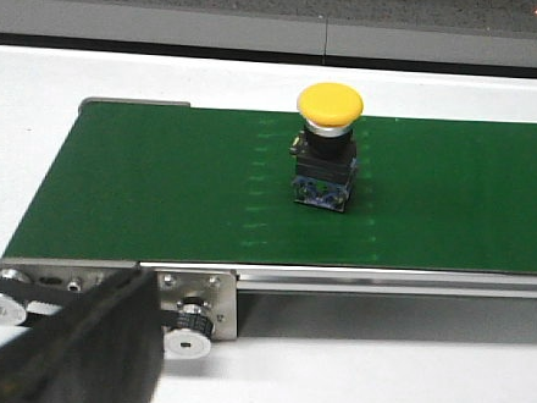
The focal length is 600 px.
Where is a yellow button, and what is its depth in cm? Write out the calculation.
Pixel: (325, 104)
Opposite edges: (298, 105), (363, 105)
Size in pixels = 363 - 298 = 65 px
Actual size ≈ 3.7 cm
Depth = focal length · actual size / size in pixels = 600 · 3.7 / 65 = 34.2 cm
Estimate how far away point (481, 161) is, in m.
0.43
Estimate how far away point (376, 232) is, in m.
0.37
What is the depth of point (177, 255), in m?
0.34
